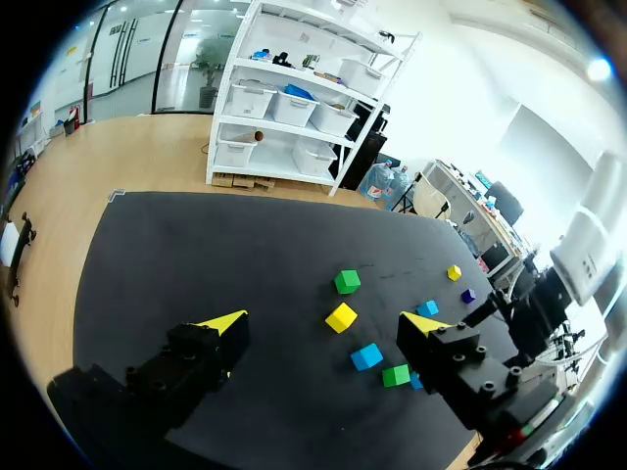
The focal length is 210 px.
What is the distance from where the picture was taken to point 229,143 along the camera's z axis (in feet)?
3.921

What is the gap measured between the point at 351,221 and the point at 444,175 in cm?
300.9

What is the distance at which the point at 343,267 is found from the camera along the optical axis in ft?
1.267

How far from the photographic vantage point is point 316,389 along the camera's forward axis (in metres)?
0.220

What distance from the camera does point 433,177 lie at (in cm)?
280.5

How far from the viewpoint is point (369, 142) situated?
1682 millimetres

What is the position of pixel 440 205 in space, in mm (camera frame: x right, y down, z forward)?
(947, -275, 1456)

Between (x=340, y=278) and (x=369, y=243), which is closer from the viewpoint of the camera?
(x=340, y=278)

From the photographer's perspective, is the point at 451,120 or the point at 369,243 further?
the point at 451,120

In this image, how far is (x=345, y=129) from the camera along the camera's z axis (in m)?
1.434

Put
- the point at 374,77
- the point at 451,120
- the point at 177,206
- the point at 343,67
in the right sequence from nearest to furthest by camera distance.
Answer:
the point at 177,206 < the point at 374,77 < the point at 343,67 < the point at 451,120

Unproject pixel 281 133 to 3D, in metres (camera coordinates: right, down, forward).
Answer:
(-0.383, -0.984, 1.717)

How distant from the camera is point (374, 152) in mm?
1791

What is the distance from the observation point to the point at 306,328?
0.910 ft

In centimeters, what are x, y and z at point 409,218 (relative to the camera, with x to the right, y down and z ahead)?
(29.6, -6.9, 65.6)

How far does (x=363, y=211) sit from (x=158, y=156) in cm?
194.5

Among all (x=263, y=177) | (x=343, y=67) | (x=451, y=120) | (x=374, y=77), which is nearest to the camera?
(x=374, y=77)

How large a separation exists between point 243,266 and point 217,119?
4.124 feet

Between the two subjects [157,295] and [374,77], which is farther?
[374,77]

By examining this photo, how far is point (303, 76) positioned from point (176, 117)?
2.105 meters

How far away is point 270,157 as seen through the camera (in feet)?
5.383

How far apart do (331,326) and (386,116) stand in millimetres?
2068

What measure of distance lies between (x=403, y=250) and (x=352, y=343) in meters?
0.307
